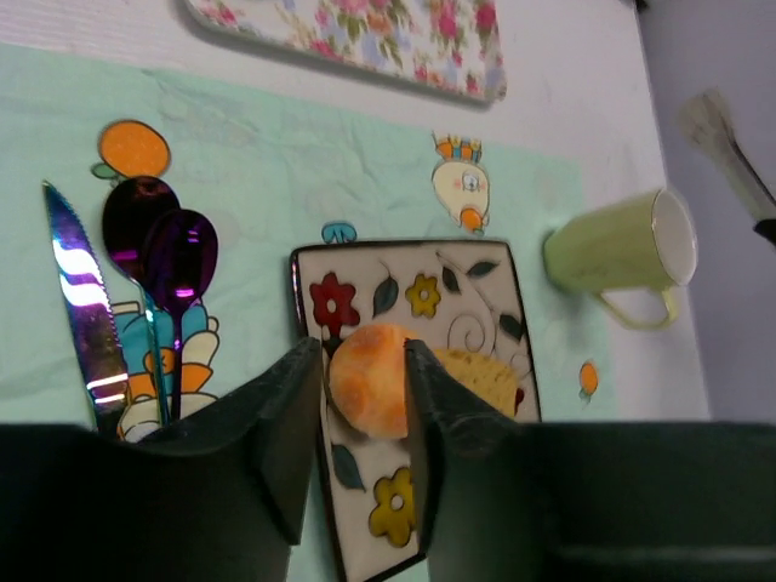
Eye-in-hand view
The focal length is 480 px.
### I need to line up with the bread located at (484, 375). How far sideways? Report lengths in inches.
Right: 3 in.

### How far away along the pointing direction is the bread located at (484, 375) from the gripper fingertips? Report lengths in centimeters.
10 cm.

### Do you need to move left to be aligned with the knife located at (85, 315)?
Yes.

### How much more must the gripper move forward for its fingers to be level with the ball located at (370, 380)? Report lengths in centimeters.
5 cm.

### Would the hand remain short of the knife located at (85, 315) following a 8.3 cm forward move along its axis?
No.

